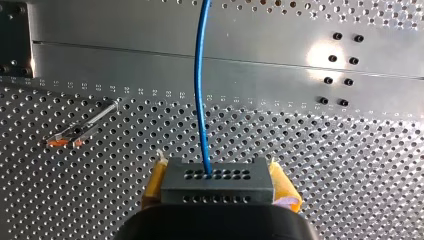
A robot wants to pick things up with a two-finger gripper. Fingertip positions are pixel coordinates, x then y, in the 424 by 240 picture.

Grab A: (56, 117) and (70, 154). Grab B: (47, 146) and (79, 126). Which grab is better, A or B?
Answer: A

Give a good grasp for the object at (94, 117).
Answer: [[64, 117], [76, 149]]

